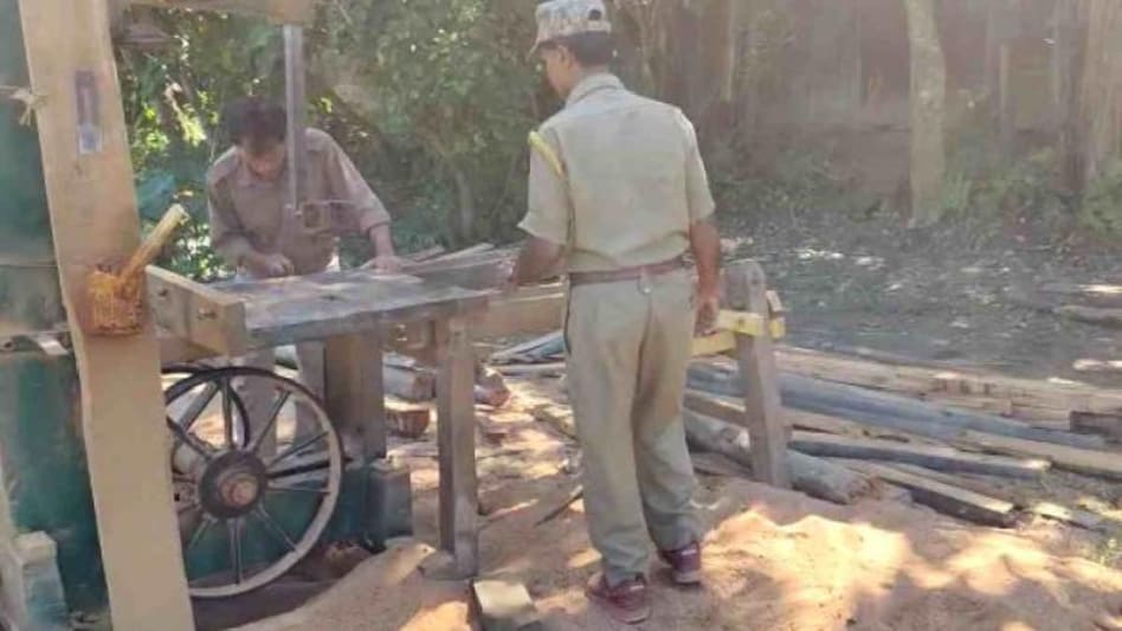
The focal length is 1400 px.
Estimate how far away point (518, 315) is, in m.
5.359
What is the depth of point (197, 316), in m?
3.818
